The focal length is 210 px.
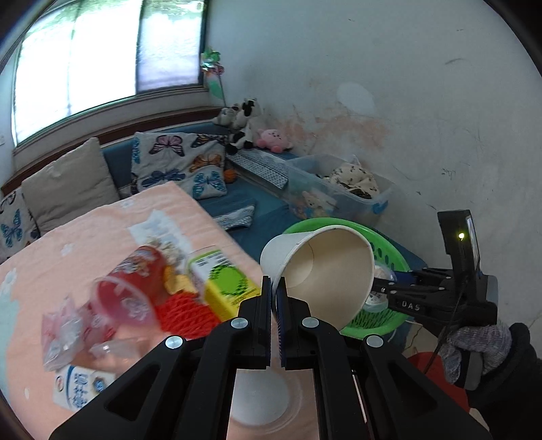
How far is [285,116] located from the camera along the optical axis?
3.746ft

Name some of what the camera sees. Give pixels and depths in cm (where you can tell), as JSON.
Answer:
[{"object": "yellow-green carton", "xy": [226, 284], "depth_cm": 23.1}, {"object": "pink-clothed table", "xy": [101, 230], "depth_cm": 36.5}, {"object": "clear lid", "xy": [260, 396]}, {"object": "white paper cup", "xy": [325, 274], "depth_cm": 16.3}, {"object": "clear storage bin", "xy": [338, 196]}, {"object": "milk carton", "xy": [81, 389]}]

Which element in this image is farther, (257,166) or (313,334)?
(257,166)

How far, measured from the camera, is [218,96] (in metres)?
1.378

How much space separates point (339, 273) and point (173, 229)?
34.5 centimetres

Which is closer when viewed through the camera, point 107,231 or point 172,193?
point 107,231

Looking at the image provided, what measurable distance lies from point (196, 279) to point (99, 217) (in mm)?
393

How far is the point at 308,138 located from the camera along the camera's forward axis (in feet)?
3.560

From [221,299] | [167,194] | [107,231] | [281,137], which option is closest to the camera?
[221,299]

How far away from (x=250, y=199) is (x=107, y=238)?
31.94 inches

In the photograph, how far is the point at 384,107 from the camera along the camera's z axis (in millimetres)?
685

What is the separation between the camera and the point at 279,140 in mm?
1146

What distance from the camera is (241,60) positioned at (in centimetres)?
117.1

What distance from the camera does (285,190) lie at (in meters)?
1.041

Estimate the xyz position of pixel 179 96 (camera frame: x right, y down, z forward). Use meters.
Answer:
(-0.847, -1.250, 1.523)

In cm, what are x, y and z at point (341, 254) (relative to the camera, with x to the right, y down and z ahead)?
(5.3, 1.8, 14.8)

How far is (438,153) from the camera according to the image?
585 millimetres

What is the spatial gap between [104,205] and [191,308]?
0.445 m
